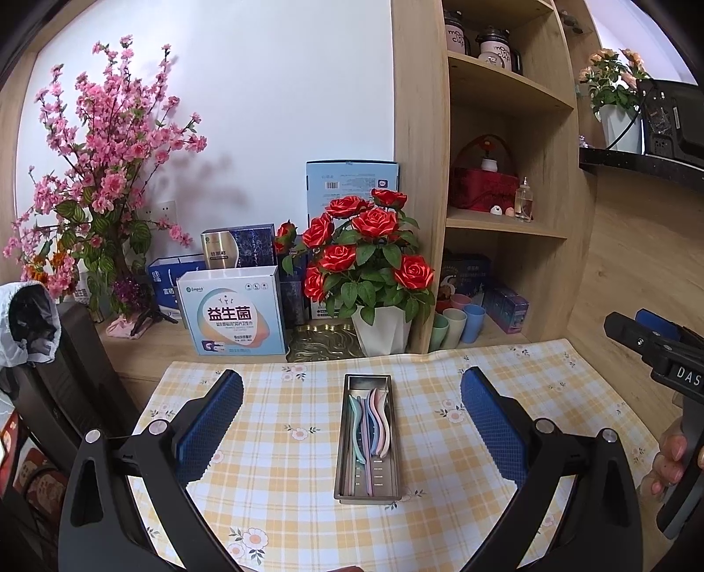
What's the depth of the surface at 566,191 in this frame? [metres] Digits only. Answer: 0.533
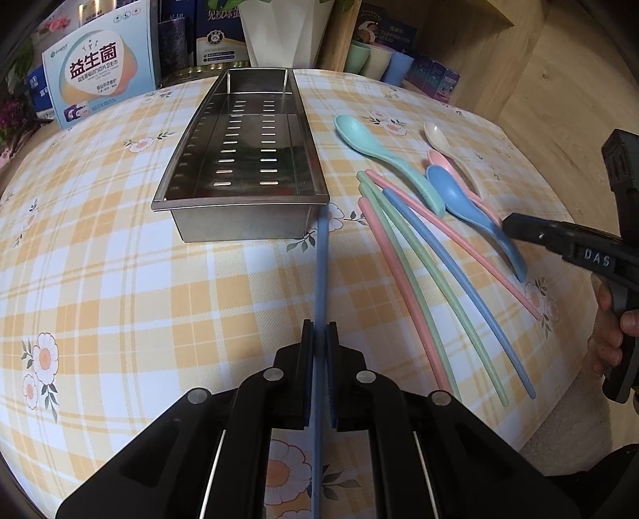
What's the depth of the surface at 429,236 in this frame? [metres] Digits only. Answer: 0.178
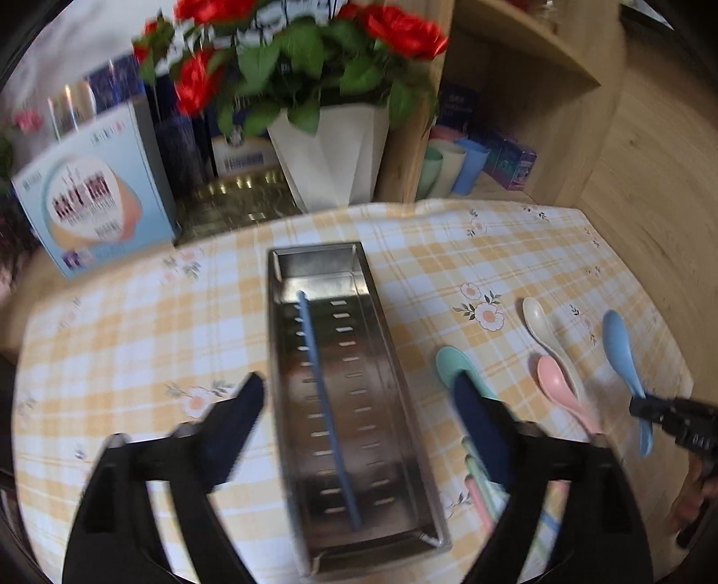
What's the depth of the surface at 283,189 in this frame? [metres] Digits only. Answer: 0.460
